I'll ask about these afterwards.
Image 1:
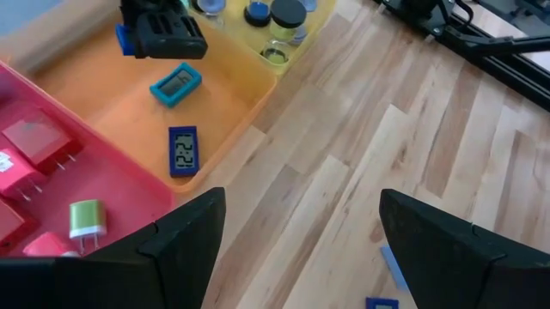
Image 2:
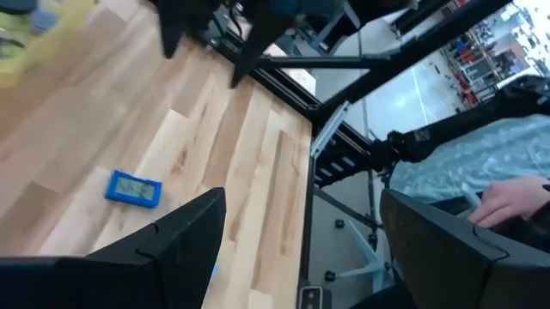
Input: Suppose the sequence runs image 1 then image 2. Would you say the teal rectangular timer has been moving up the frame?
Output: No
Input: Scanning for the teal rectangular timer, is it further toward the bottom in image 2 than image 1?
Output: Yes
